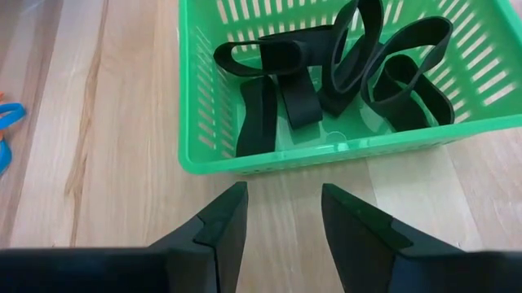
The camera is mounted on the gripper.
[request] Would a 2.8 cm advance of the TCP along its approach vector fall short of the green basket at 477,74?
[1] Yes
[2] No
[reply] 1
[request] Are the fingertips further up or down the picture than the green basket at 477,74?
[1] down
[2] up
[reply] 1
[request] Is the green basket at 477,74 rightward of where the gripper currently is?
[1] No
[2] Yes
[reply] 2
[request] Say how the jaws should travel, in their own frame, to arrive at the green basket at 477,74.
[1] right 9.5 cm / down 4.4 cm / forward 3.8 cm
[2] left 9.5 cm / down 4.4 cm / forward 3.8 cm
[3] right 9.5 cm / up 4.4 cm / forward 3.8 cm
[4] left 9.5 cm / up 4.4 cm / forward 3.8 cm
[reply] 3
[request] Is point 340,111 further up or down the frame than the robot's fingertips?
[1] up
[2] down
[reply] 1
